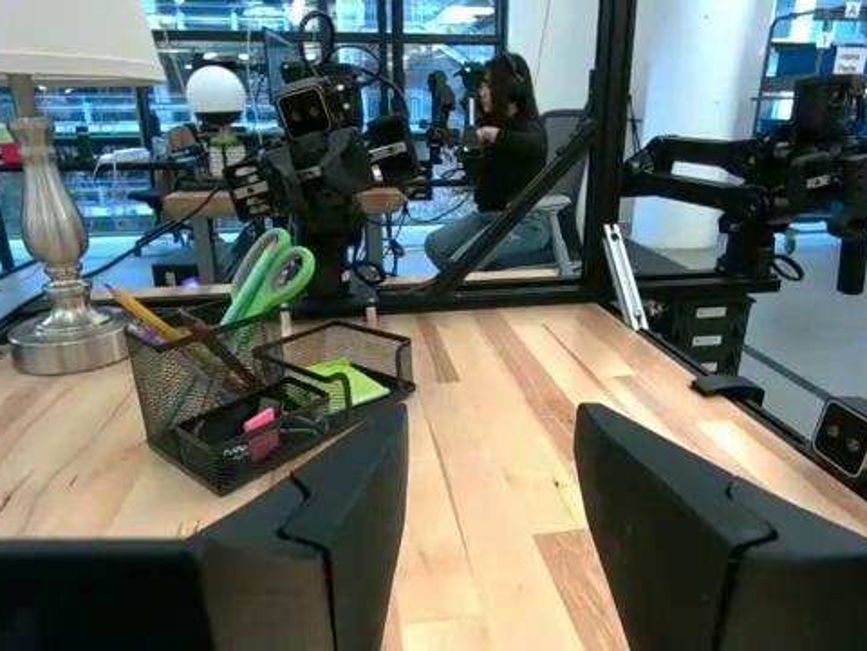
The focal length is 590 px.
> How far is the yellow pencil in front of your fingers, counting only the direction they point?
[A] 14 cm [B] 29 cm
[B] 29 cm
> What's the horizontal offset of the yellow pencil from the tool tip in this view?
[A] left 21 cm [B] right 21 cm
[A] left 21 cm
